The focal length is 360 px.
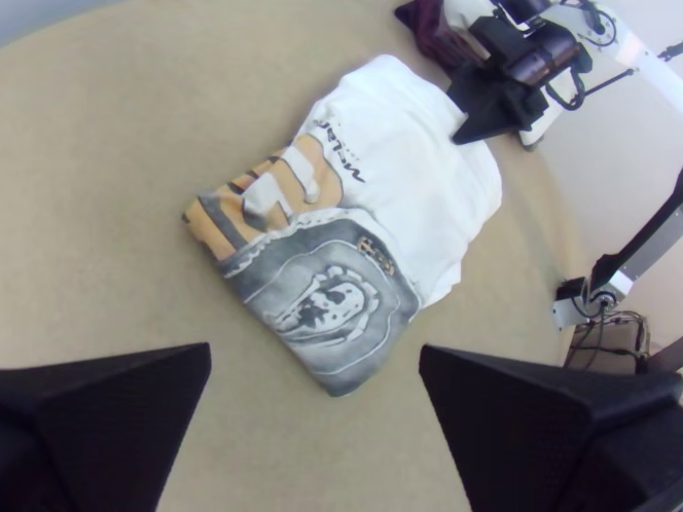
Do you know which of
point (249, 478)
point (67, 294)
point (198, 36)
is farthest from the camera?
point (198, 36)

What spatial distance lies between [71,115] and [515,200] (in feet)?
1.991

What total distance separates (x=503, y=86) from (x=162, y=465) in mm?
405

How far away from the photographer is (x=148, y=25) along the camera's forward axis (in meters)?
0.262

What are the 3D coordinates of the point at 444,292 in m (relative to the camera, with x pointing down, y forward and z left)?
(0.035, 0.336, -0.101)

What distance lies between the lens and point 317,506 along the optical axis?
24.5 centimetres

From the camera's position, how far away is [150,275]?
0.225m

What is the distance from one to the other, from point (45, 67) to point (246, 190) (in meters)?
0.233

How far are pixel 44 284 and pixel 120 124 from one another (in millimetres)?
140

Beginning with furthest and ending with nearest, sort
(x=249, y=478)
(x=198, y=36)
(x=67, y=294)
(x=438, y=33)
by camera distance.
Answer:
(x=438, y=33) > (x=198, y=36) > (x=249, y=478) > (x=67, y=294)

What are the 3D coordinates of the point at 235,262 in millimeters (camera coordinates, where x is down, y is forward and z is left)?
(4, 225, 70)

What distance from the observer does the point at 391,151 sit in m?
0.308

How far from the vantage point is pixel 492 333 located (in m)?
0.418

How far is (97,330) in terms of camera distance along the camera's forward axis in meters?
0.195

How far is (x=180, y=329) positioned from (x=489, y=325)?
35.8cm

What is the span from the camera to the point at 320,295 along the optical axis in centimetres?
24.2

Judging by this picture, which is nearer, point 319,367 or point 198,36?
point 319,367

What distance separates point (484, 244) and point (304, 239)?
0.298m

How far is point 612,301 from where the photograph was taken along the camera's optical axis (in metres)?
0.461

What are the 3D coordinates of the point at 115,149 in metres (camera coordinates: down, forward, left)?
(-0.085, 0.227, 0.174)

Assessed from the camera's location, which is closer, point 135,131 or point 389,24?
point 135,131

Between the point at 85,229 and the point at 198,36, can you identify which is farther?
the point at 198,36

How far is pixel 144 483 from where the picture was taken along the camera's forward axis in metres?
0.061
